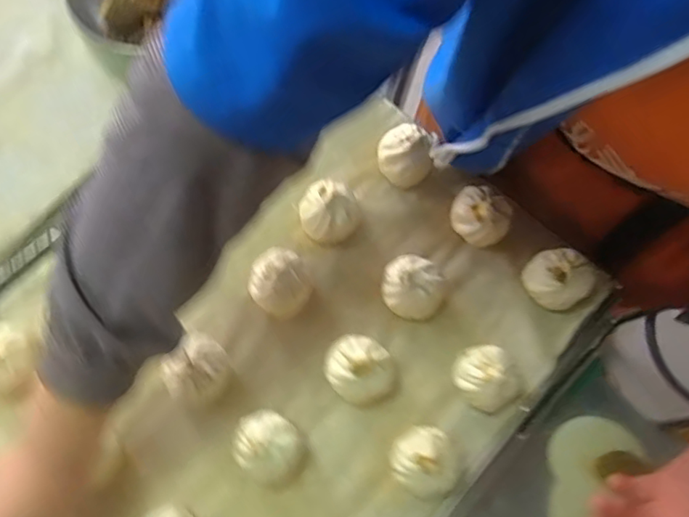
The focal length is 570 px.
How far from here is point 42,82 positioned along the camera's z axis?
1.750ft

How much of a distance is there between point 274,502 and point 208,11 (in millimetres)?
373

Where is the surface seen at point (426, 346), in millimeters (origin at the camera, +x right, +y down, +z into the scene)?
(71, 77, 496)

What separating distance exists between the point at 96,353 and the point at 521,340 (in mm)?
349

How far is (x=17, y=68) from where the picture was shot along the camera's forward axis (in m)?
0.534

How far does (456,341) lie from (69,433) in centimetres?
31.4

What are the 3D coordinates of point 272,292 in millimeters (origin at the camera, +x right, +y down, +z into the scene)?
(-60, 28, 469)

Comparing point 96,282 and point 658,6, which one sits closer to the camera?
point 658,6

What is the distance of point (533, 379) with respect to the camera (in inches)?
19.10

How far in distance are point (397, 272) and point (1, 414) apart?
36.0cm

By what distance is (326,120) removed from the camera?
0.920 feet

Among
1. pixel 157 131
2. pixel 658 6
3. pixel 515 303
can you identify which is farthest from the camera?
pixel 515 303

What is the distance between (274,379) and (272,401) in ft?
0.061

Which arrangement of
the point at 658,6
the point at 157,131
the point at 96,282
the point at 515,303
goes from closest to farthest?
the point at 658,6, the point at 157,131, the point at 96,282, the point at 515,303

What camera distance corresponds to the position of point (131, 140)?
0.268 meters

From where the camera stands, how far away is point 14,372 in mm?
442

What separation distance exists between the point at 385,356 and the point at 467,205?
155 mm

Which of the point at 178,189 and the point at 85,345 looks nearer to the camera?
the point at 178,189

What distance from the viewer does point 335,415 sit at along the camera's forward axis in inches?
19.17

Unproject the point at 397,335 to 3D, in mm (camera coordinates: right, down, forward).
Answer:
(46, 67, 495)

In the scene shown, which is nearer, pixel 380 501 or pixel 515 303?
pixel 380 501

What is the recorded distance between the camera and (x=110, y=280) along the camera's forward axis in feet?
0.976

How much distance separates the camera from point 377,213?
1.749 feet
